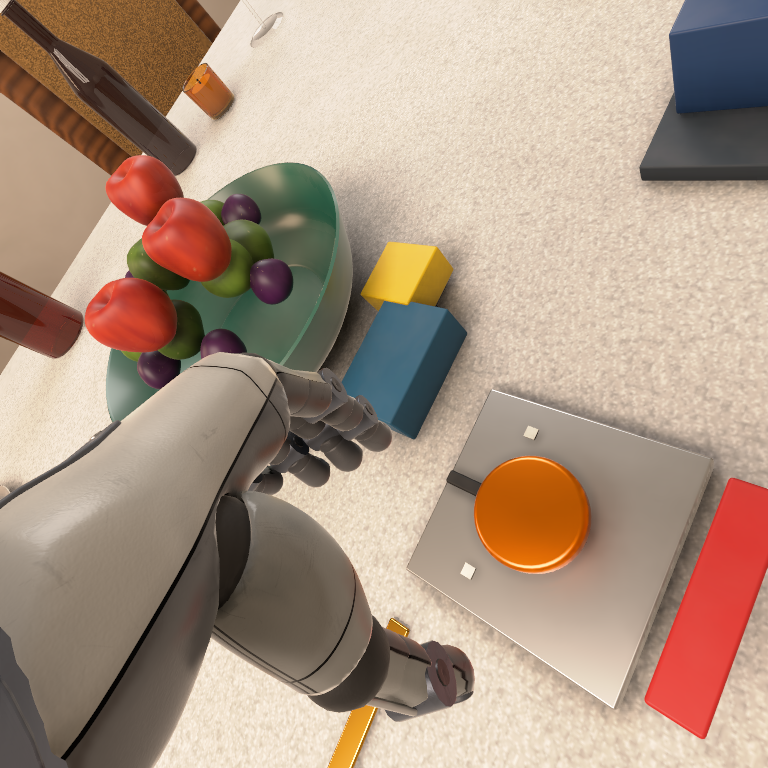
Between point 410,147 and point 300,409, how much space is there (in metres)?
0.51

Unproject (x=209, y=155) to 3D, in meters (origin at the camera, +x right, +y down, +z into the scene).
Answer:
(-0.322, -0.421, 0.901)

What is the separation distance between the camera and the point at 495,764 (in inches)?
11.44

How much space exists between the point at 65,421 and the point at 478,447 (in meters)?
0.71

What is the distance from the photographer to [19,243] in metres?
2.13

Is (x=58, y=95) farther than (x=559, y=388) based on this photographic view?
Yes

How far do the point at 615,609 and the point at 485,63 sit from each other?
0.58m

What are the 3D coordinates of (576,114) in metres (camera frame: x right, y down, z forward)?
(0.181, -0.254, 0.460)

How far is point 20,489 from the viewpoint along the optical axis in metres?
0.08

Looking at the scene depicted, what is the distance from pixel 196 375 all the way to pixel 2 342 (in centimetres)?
264.2

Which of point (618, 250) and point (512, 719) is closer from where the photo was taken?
point (512, 719)

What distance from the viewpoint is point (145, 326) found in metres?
0.40

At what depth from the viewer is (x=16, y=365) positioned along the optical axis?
1007 mm

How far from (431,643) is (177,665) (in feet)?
0.28

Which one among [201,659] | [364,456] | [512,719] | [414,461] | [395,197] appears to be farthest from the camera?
[395,197]

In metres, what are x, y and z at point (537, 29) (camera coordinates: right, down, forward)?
(0.170, -0.392, 0.540)

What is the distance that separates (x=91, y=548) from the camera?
2.73 inches

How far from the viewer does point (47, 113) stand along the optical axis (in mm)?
1207

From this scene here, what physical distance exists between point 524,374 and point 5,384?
107.5cm

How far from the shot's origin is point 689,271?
345mm

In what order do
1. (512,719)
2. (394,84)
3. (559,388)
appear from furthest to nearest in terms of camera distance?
1. (394,84)
2. (559,388)
3. (512,719)

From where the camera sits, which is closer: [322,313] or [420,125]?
[322,313]

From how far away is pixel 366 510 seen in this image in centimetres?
41.0
